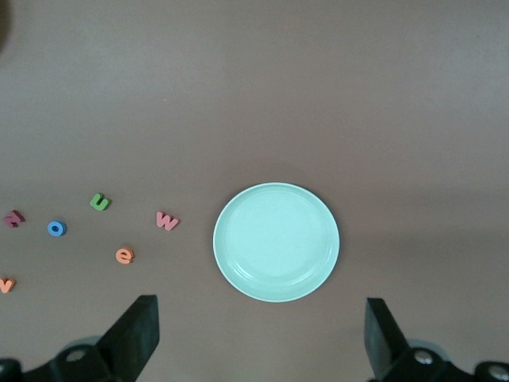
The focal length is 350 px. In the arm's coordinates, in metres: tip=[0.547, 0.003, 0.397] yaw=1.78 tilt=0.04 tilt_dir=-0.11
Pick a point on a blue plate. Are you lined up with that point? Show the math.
Blue plate: at (277, 232)
Going straight down, the gripper lands at: (282, 176)
Gap right in the picture ≈ -0.009 m
Gap up in the picture ≈ -0.092 m
Picture right, in the arm's axes = (cos(yaw), sin(yaw)) = (cos(1.78), sin(1.78)) = (-0.208, 0.978)
Picture up, in the arm's axes = (-sin(yaw), cos(yaw)) = (-0.978, -0.208)
Move = gap right × picture right + gap up × picture up = -0.009 × (-0.208, 0.978) + (-0.092) × (-0.978, -0.208) = (0.092, 0.010) m
Goal = tip + move = (0.547, 0.003) + (0.092, 0.010) = (0.639, 0.013) m
Length of the move = √(0.092² + 0.010²) = 0.093 m
Lined up (within 0.02 m)? 0.093 ≥ 0.02, so no
